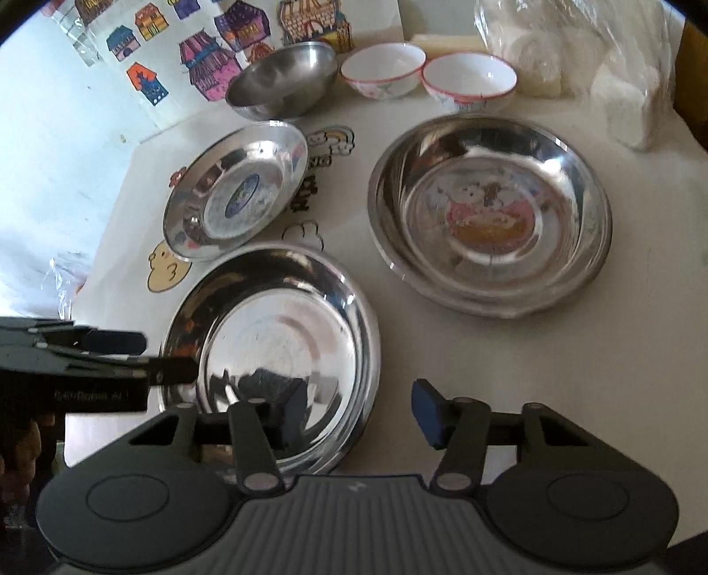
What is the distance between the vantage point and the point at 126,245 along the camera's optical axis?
32.1cm

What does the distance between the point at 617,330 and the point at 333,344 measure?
0.616ft

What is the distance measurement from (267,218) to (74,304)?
32.2 cm

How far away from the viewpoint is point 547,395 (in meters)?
0.165

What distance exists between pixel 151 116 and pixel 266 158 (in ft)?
0.900

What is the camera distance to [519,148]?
20.2cm

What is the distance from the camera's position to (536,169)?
199mm

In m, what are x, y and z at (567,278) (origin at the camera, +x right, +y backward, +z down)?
(0.118, -0.157, -0.016)

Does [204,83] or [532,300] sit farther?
[204,83]

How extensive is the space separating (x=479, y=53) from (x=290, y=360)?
1.072 ft

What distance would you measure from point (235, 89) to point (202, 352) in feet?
0.933

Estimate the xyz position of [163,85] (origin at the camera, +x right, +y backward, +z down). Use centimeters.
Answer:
(-26.7, -31.7, -30.6)

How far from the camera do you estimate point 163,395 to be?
0.664ft

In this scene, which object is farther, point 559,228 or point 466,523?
point 559,228

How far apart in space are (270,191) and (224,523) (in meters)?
0.278

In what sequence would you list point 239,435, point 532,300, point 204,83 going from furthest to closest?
1. point 204,83
2. point 532,300
3. point 239,435

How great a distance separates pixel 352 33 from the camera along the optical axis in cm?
28.0

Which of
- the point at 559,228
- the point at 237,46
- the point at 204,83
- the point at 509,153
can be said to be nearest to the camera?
the point at 559,228

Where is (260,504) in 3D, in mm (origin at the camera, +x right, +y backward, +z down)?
(-17, -48, 34)

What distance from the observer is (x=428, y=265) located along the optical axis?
19.1 cm

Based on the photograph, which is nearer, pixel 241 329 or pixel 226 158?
pixel 241 329

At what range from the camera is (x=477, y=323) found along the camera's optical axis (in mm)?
191

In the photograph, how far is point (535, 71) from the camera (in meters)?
0.213
